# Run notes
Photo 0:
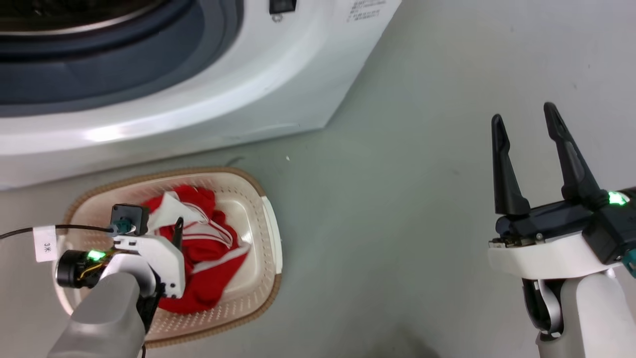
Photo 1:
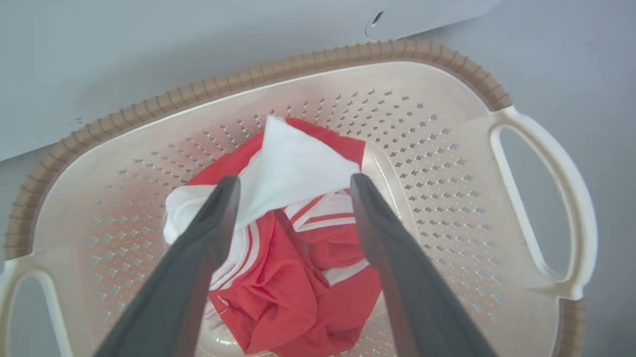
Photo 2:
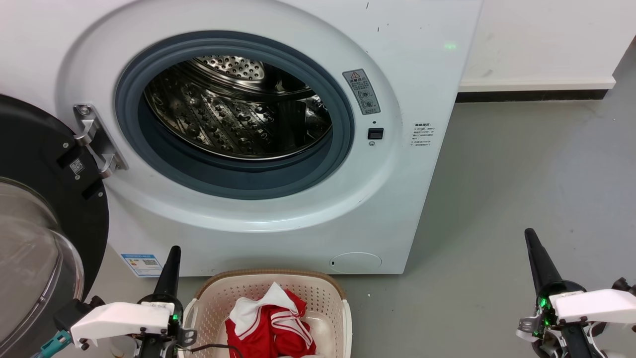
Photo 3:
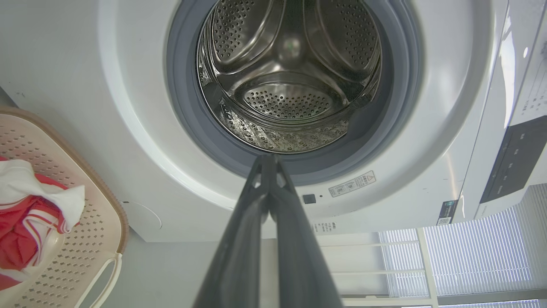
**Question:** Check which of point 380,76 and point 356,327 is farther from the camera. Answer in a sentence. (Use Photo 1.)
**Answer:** Between point 356,327 and point 380,76, the one that lies farther from the camera is point 356,327.

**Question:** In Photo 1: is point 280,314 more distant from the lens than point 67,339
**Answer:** yes

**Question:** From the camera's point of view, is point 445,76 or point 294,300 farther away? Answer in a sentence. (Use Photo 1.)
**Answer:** Out of point 294,300 and point 445,76, the one further from the camera is point 294,300.

